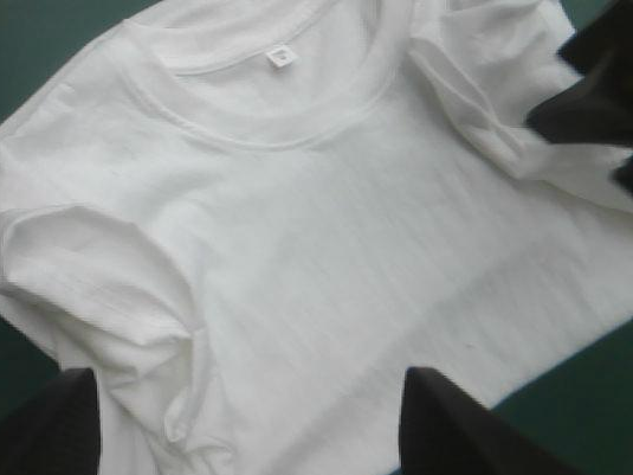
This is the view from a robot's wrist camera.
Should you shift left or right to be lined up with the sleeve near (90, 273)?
left
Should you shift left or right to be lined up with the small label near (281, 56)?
right
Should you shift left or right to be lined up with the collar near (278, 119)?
right
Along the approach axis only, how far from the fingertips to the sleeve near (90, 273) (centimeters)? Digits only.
16.4
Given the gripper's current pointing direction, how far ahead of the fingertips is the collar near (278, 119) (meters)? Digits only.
0.259
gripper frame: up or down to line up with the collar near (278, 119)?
up
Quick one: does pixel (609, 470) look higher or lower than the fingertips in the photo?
lower
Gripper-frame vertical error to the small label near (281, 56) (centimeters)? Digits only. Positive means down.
-5.9
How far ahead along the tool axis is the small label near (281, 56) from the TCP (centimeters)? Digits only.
27.8
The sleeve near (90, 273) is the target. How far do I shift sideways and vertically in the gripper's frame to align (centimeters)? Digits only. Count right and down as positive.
(-7.8, 3.8)
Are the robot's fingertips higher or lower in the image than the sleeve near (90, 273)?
lower
